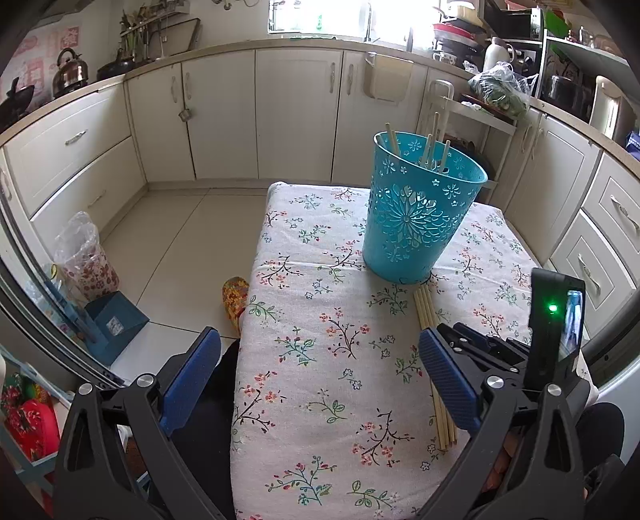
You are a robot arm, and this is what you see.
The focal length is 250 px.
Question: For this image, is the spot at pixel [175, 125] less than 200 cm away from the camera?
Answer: yes

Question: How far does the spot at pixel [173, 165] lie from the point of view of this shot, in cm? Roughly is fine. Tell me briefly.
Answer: Around 111 cm.

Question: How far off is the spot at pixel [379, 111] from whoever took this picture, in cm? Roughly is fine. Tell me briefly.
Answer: Estimated at 91 cm.

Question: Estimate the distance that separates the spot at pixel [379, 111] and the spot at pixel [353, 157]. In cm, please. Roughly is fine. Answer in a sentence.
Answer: That's roughly 26 cm.

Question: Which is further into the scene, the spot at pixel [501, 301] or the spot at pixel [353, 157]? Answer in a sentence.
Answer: I'd go with the spot at pixel [353, 157].

